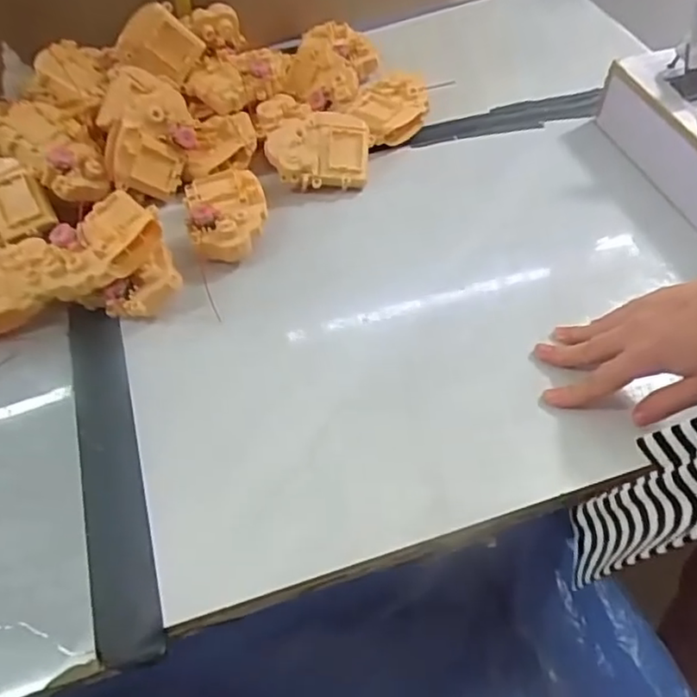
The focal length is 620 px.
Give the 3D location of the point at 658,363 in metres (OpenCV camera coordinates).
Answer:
(0.209, 0.010, 0.419)

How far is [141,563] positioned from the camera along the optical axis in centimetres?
40.7

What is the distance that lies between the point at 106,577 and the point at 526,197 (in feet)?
1.630

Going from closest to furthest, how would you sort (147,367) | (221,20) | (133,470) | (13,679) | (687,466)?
(687,466)
(13,679)
(133,470)
(147,367)
(221,20)

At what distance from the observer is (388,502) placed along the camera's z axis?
42.4 centimetres

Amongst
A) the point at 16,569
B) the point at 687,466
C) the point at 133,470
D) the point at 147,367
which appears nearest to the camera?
the point at 687,466

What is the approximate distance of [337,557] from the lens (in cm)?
40.3

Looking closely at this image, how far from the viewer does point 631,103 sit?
0.635m

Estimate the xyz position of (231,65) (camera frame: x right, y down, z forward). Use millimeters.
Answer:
(-123, -297, 652)

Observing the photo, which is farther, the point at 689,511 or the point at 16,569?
the point at 16,569

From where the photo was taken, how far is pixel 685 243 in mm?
565

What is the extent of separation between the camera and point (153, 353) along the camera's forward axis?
50.0 centimetres

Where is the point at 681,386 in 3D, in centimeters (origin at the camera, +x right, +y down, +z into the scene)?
(22.4, 2.6, 41.7)

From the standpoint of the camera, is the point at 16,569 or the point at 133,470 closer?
the point at 16,569

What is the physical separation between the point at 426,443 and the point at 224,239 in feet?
0.798

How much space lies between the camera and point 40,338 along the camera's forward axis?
515 millimetres

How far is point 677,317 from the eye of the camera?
40.9 cm

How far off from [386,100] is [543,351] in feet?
1.076

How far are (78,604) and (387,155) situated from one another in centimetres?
48.6

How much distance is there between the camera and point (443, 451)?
1.469ft

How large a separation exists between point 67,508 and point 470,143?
51.7cm

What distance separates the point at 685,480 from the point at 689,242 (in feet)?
1.042

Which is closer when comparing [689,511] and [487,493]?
[689,511]
